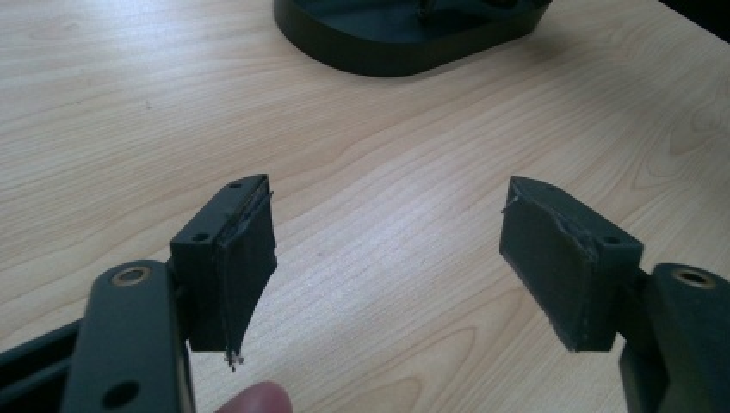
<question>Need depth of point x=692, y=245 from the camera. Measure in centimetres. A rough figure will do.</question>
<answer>It's 25 centimetres away.</answer>
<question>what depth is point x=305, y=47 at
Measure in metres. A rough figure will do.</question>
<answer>Somewhere near 0.27 metres.</answer>
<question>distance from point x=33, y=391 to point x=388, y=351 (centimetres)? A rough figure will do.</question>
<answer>Estimated: 14 centimetres.</answer>
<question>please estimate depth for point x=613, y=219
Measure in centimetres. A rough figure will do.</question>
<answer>Estimated at 25 centimetres.</answer>
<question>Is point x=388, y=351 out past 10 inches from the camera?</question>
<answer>nope</answer>
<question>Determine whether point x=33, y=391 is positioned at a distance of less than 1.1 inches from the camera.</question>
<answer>nope</answer>
